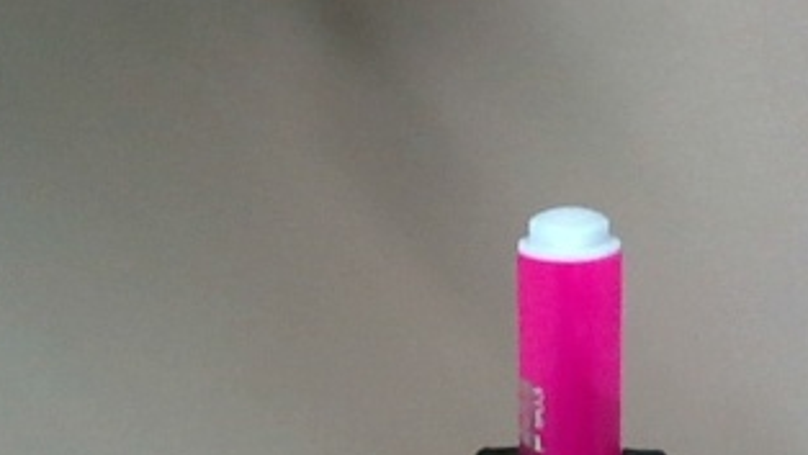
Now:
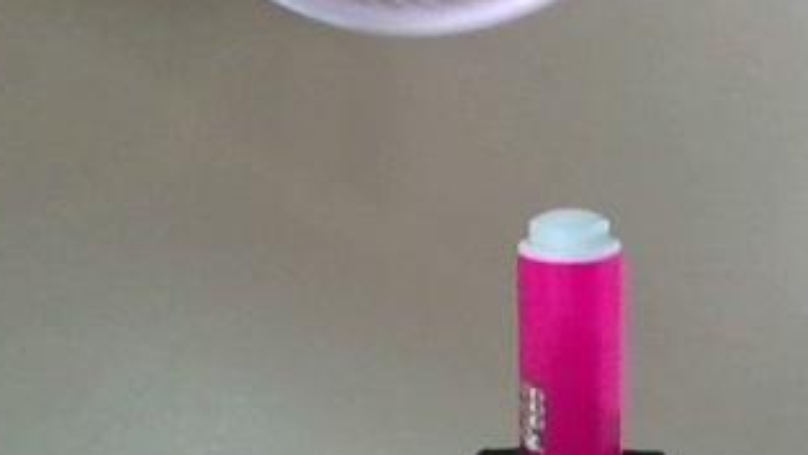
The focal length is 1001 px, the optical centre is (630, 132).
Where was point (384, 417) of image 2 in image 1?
[17, 299]
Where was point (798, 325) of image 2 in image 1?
hidden
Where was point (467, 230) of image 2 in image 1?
out of view
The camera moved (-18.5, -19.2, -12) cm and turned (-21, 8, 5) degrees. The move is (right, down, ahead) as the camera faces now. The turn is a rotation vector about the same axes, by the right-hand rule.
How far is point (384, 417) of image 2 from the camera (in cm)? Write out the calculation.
In image 1: (17, 299)
Lens distortion: small
Without the rotation = (17, 299) rotated by (21, -8, -5) degrees = (-190, -9)
Shift in x = -190 - 384 = -574 px
Pixels from centre = -190 - 630 = -820 px
Depth = (focal length × move right - pixels from centre × move ahead) / shift = (1001 × (-18.5) - (-820) × (-12)) / (-574) = (-18518.5 - 9840) / (-574) = -28358.5 / (-574) = 49.4 cm
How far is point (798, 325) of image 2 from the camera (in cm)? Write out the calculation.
In image 1: hidden, so can't triangulate
Depth by eye ≈ 55.1 cm
